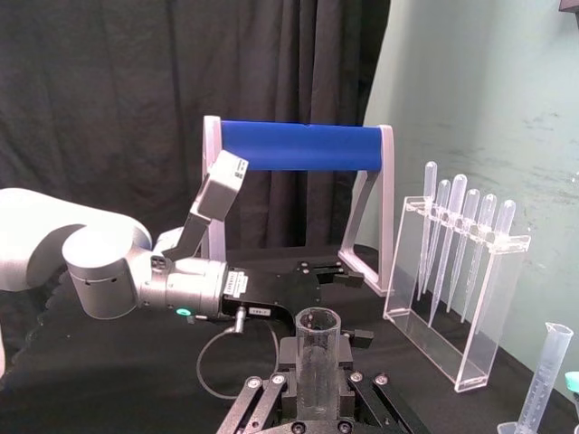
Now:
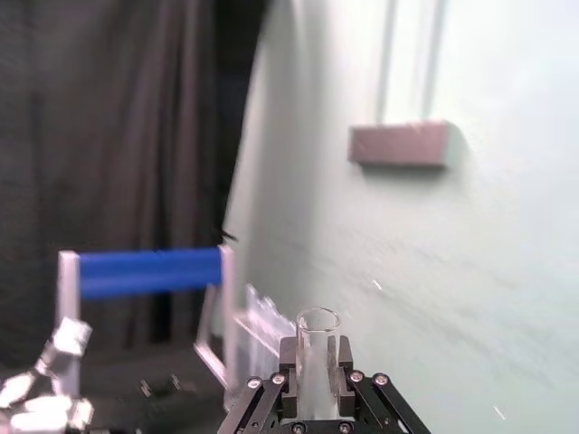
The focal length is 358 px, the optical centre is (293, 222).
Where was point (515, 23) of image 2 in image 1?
out of view
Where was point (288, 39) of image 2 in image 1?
out of view
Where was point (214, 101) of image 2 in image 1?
out of view
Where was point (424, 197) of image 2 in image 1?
out of view
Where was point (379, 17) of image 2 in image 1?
out of view
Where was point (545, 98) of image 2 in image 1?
out of view
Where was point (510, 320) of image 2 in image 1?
out of view
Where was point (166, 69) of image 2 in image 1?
out of view
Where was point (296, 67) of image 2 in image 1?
out of view
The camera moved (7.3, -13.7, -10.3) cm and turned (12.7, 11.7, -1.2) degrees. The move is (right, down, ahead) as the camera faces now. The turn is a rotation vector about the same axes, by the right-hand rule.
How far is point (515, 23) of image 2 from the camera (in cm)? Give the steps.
Same point in image 1: out of view, so can't triangulate
Depth by eye ~ 66.6 cm
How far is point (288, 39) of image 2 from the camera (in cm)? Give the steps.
Same point in image 1: out of view, so can't triangulate
Depth by eye ~ 150.4 cm
